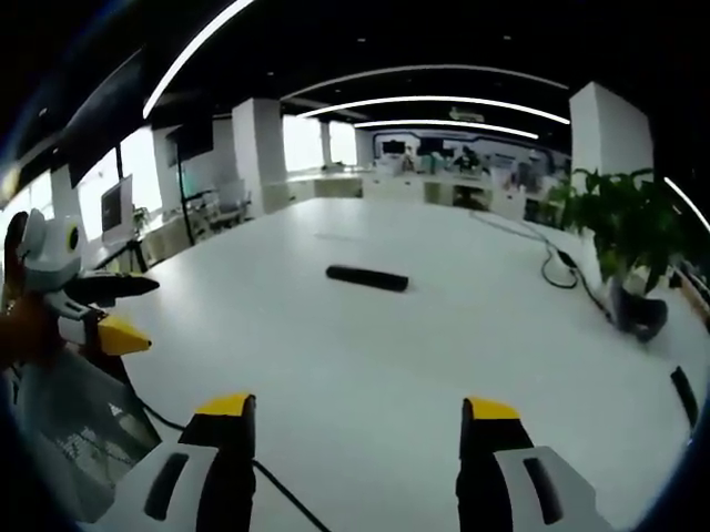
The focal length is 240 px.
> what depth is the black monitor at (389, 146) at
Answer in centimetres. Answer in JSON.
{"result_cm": 438.8}
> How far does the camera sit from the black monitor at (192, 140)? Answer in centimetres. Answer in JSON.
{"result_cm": 126.3}
